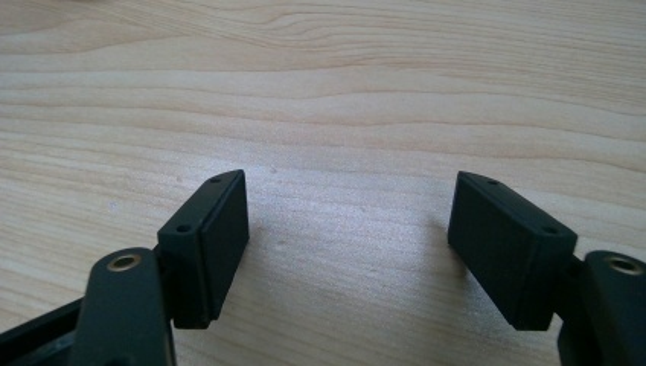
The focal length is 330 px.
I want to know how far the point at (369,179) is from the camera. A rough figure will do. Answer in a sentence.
The point at (369,179) appears at a camera distance of 114 mm.

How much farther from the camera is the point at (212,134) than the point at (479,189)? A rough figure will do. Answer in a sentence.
Relative to the point at (479,189), the point at (212,134) is further back by 45 mm.

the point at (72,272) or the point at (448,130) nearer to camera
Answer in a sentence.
Of the point at (72,272) and the point at (448,130), the camera is closer to the point at (72,272).

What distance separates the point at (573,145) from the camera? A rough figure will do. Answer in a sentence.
The distance between the lens and the point at (573,145) is 121 mm.

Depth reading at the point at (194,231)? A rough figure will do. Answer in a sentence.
The z-distance from the camera to the point at (194,231) is 63 mm.

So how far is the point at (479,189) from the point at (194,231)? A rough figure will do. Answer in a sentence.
The estimated distance from the point at (194,231) to the point at (479,189) is 64 mm.

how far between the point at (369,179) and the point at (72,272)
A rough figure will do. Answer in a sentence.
The point at (72,272) lies at a distance from the point at (369,179) of about 97 mm.

